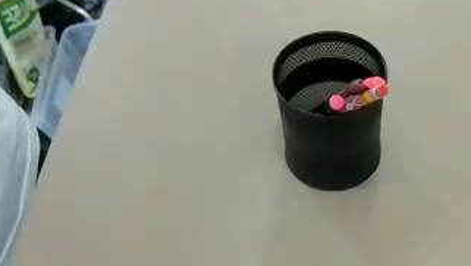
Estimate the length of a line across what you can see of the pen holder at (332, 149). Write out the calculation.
Real size ≈ 12.6 cm
Edges: (330, 31), (330, 190)
Size in the image = 190 − 31 = 159 px
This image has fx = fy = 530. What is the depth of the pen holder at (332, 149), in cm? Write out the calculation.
Depth = focal length × real size ÷ size in the image = 530 × 12.6 ÷ 159 = 42.0 cm
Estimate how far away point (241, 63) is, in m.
0.522
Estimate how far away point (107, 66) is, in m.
0.554
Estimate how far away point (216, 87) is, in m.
0.511
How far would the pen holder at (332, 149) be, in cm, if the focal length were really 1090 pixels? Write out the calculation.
Depth = focal length × real size ÷ size in the image = 1090 × 12.6 ÷ 159 = 86.4 cm
